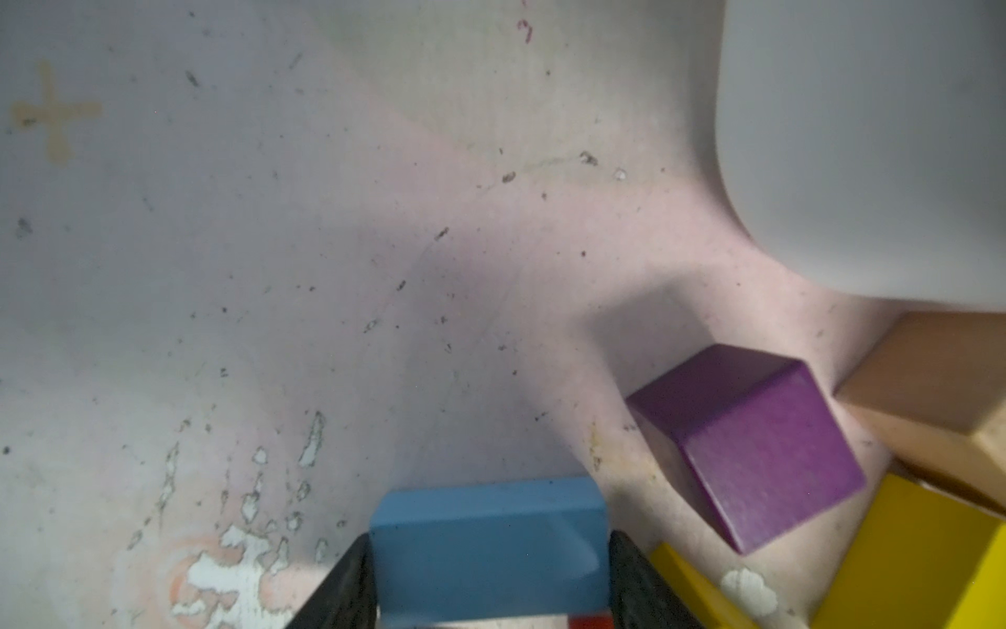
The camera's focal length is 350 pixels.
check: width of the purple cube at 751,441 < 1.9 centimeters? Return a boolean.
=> False
